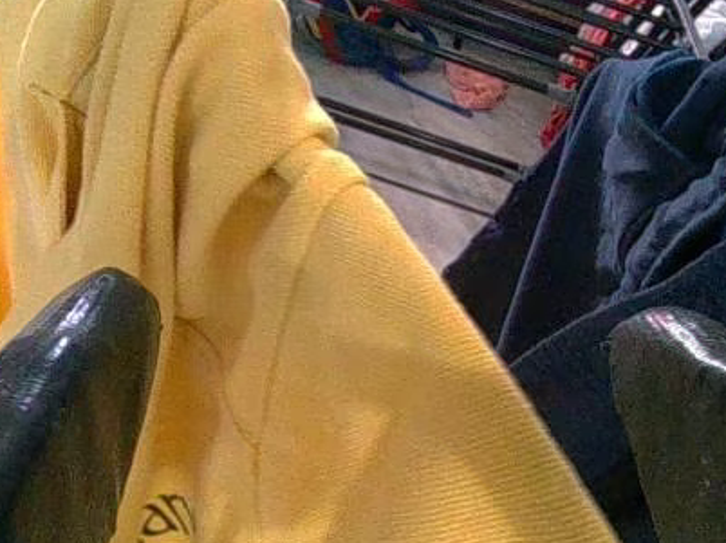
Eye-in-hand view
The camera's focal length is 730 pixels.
> So how far away from us is the surface at (658, 486) in this picture?
About 97 mm.
> Would you say the surface at (248, 439) or the surface at (401, 453) is farther from the camera?
The surface at (248, 439).
> Which one is farther, camera-wise: the surface at (125, 374) or the surface at (660, 8)?
The surface at (660, 8).
> Is the distance from the camera to the surface at (76, 338) greater than the distance to the surface at (582, 506)? Yes or no?
No.
